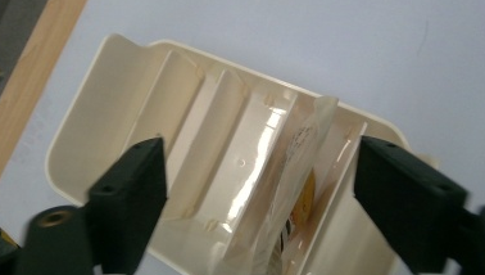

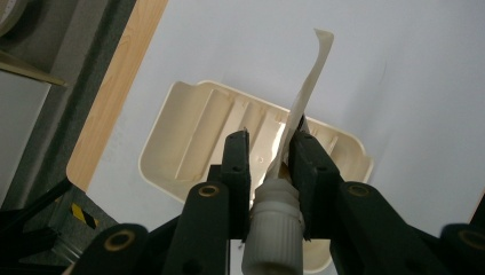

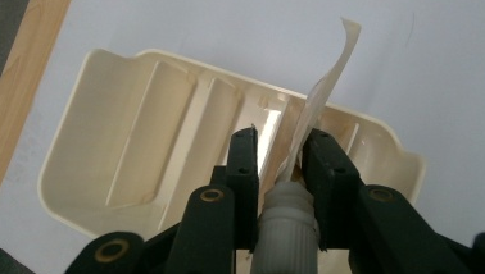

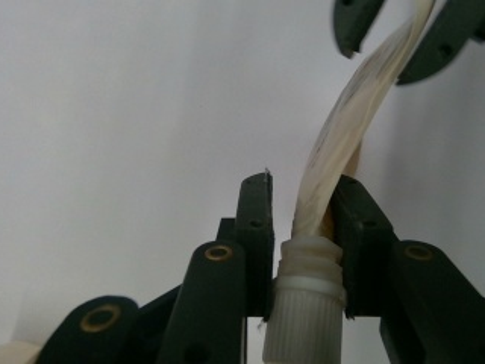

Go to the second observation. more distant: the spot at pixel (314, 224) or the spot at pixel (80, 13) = spot at pixel (80, 13)
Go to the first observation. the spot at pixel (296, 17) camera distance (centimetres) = 26.7
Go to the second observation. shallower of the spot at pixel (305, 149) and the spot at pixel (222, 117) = spot at pixel (305, 149)
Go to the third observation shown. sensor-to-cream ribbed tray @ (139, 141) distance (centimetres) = 22.9
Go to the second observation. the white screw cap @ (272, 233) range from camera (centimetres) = 7.6
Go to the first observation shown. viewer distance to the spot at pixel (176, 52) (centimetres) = 23.9
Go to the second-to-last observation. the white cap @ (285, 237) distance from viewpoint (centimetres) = 7.7
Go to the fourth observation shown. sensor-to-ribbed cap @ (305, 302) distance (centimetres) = 7.3
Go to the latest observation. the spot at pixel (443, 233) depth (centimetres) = 21.2
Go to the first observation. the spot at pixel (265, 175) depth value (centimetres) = 23.0
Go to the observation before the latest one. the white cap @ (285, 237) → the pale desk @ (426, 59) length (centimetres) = 22.7
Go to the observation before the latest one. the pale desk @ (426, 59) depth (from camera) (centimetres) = 22.7
